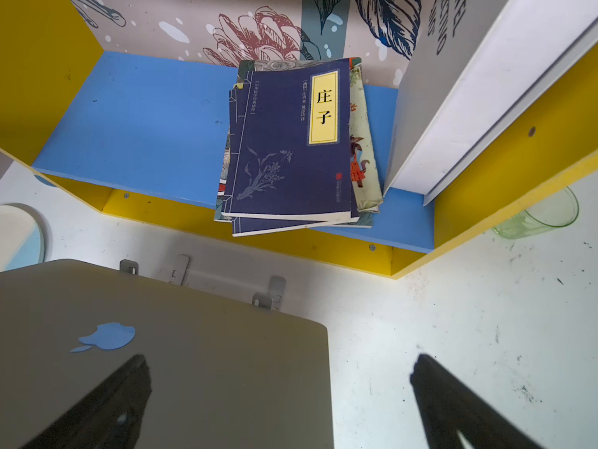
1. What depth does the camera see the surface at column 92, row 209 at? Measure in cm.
42 centimetres
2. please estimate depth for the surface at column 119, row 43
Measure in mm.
588 millimetres
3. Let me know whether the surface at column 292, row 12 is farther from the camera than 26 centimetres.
yes
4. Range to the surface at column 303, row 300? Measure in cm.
40 centimetres
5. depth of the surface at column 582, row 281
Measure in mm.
417 millimetres
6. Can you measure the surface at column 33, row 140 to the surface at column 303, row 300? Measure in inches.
16 inches
